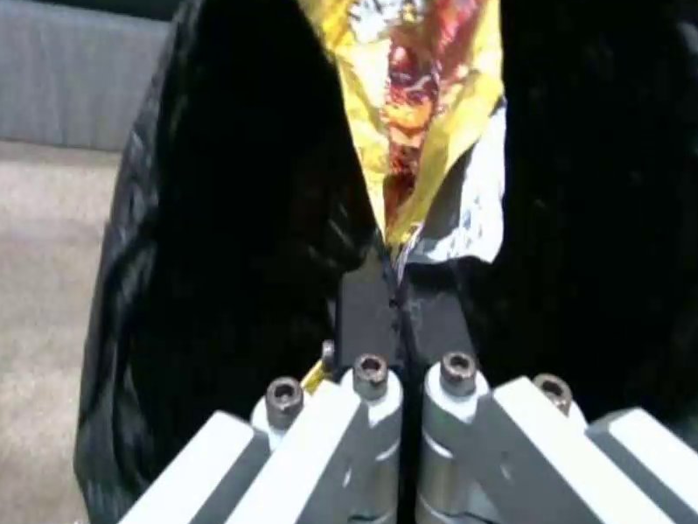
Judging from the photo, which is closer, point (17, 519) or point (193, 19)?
point (193, 19)

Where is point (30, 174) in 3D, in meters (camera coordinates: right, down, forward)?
(-0.502, -0.103, 0.666)

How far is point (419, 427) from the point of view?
0.327 ft

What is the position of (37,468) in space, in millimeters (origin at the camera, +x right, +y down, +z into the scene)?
(-312, 155, 422)

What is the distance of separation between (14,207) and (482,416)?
2.449ft

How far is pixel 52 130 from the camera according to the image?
70.2cm

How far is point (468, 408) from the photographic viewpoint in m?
0.089

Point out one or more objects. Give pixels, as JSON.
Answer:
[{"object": "wrapper", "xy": [418, 96]}]

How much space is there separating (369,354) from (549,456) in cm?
4.0

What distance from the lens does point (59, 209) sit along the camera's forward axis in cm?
63.8

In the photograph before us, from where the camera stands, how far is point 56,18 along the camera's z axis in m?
0.615

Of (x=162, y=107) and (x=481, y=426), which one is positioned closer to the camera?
(x=481, y=426)

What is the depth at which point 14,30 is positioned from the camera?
61.0cm

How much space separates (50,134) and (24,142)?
0.042m

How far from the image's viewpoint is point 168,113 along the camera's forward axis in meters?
0.182

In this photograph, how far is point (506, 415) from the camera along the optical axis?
76 mm

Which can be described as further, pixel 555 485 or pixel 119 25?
pixel 119 25

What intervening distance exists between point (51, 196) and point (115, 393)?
62.0 cm
